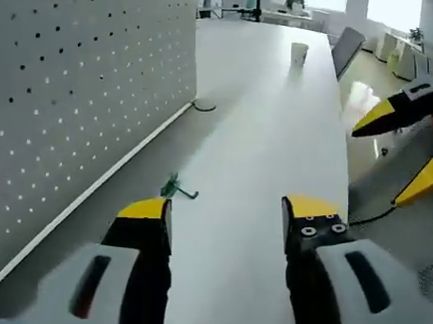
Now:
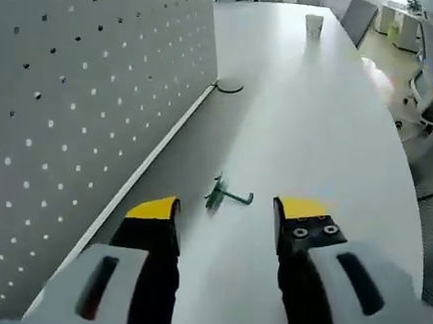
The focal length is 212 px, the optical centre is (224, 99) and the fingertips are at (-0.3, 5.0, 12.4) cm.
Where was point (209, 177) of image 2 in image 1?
[169, 176]
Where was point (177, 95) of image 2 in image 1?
[155, 109]
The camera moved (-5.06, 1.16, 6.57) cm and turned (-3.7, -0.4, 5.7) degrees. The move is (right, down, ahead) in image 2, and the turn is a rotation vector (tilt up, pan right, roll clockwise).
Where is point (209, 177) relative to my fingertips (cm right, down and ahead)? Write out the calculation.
Match in image 1: (169, 176)
Lens distortion: too large to triangulate
Depth by eye ≈ 23.4 cm
Right of the camera ≈ -1.8 cm
Down from the camera ≈ 9.0 cm
From the fingertips = (right, down, depth) − fingertips = (-1.8, 9.0, 23.4) − (-0.3, 5.0, 12.4) = (-1.5, 4.0, 11.0) cm
Would the fingertips close on that exact spot? no
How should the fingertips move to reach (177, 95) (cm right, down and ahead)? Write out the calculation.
Match in image 1: (155, 109)
Lens distortion: too large to triangulate
Depth by eye ≈ 30.0 cm
Right of the camera ≈ -6.9 cm
Down from the camera ≈ -0.7 cm
From the fingertips = (right, down, depth) − fingertips = (-6.9, -0.7, 30.0) − (-0.3, 5.0, 12.4) = (-6.6, -5.7, 17.6) cm
Would the fingertips close on that exact spot? no
